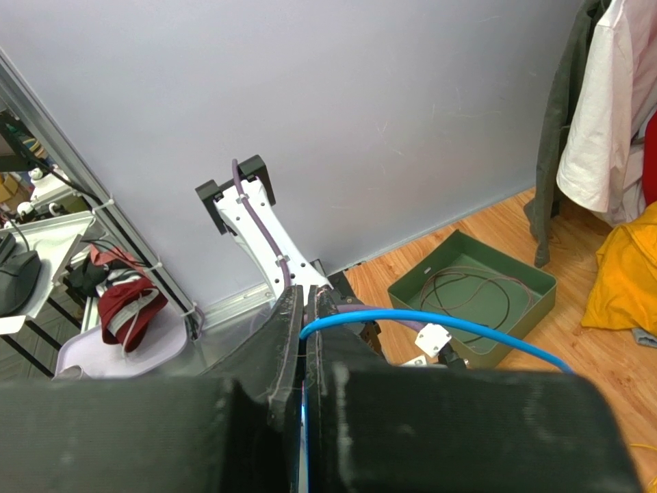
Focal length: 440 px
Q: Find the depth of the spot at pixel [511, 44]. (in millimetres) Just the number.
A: 808
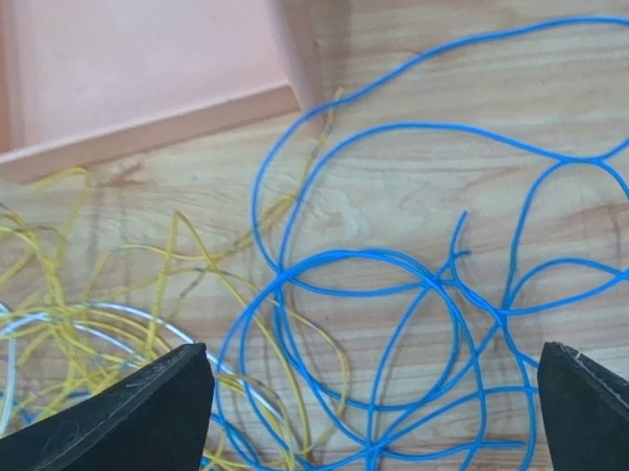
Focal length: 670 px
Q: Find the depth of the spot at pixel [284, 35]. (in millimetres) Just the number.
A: 287
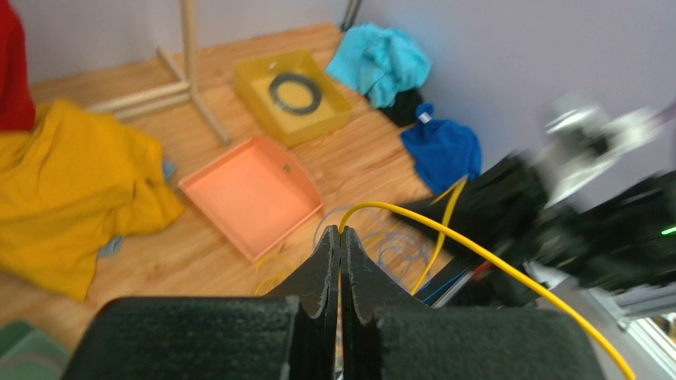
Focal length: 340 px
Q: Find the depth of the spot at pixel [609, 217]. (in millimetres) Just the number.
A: 269
